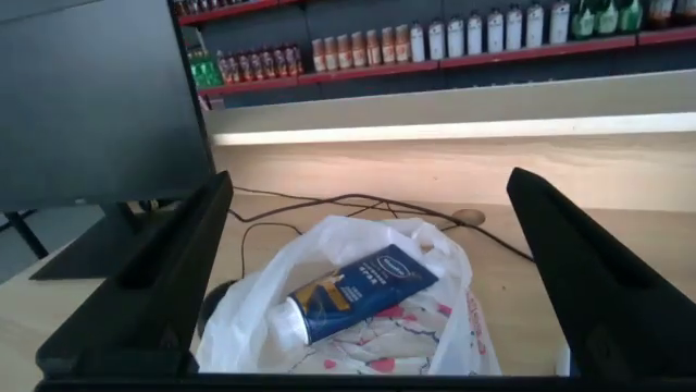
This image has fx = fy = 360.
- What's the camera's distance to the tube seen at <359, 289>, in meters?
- Roughly 0.418 meters.
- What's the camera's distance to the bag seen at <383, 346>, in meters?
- Roughly 0.382 meters.
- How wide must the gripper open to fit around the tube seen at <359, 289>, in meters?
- About 0.068 meters.
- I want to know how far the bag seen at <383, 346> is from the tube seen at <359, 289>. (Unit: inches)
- ~2.7 inches
